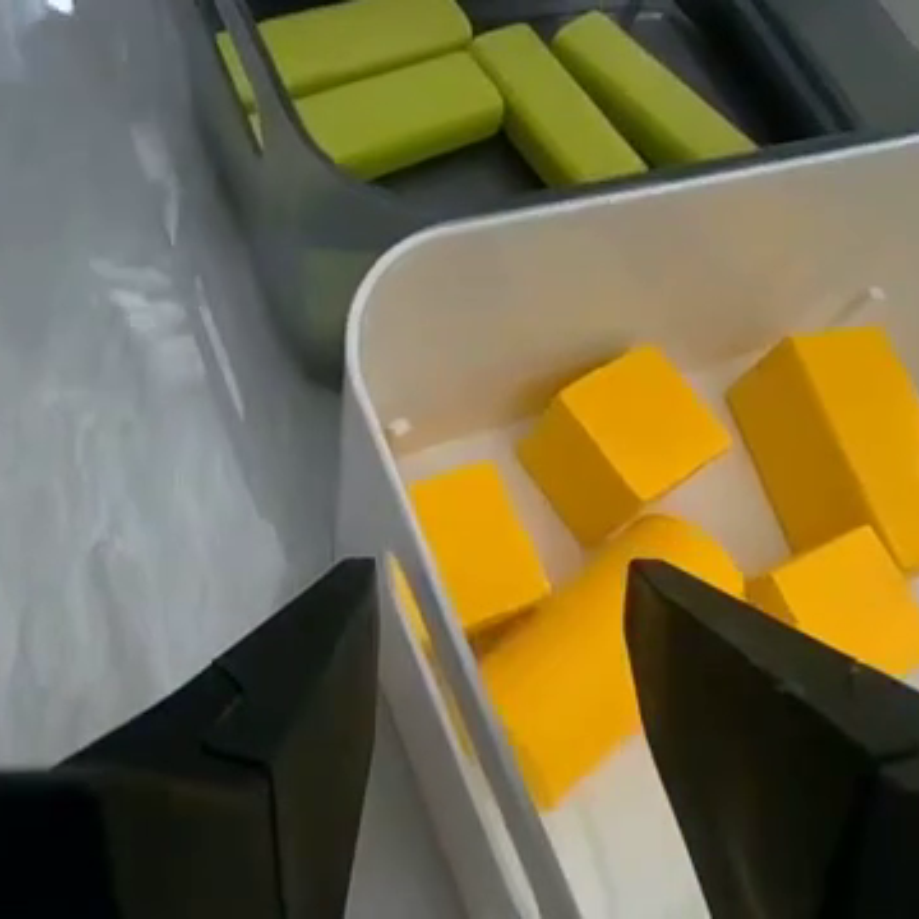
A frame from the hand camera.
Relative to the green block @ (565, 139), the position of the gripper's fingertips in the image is lower.
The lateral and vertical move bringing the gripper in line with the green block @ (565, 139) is 32 mm right and 60 mm up.
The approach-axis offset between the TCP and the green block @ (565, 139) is 160 mm.
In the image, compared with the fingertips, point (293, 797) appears lower.
